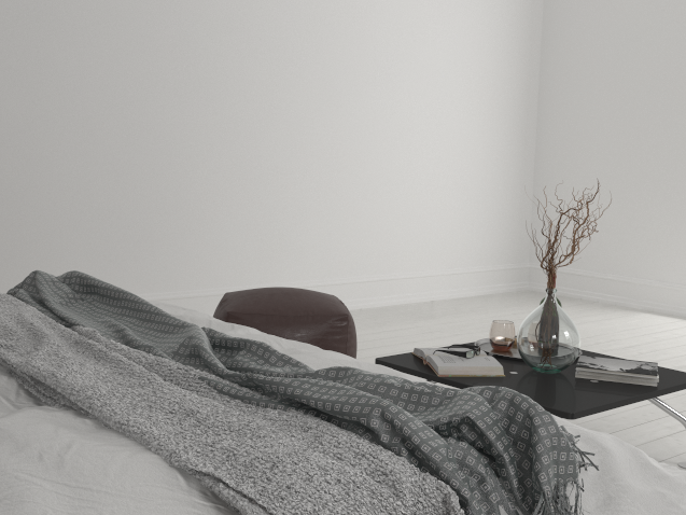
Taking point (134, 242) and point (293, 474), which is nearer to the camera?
point (293, 474)

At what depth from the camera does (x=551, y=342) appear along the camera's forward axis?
321 centimetres

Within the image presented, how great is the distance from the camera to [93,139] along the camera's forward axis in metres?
4.84

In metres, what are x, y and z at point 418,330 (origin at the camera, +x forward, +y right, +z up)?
(5.63, 0.44, -0.42)

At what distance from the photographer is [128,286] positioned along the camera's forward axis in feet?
16.7

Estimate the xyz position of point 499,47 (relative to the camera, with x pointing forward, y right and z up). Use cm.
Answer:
(695, 114, 153)

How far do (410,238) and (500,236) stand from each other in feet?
3.20

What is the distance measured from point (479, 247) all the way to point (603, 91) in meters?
1.43

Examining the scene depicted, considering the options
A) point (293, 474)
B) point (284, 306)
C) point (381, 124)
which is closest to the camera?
point (293, 474)

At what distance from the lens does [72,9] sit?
4676 millimetres

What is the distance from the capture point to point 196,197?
5314 mm

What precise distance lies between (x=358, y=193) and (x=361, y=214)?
0.15m

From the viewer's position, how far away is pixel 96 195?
4.89 meters

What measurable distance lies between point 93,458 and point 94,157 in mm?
3575

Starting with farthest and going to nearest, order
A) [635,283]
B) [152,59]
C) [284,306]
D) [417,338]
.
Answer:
1. [635,283]
2. [417,338]
3. [152,59]
4. [284,306]

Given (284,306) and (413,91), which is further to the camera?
(413,91)

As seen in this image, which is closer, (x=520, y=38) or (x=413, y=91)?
(x=413, y=91)

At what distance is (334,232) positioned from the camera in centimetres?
606

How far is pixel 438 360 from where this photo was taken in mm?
3245

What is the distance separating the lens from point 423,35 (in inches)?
252

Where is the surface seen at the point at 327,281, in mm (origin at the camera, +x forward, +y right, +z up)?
(6056, -96, -152)

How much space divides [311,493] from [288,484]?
4 cm

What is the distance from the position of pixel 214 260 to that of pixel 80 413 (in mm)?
3629
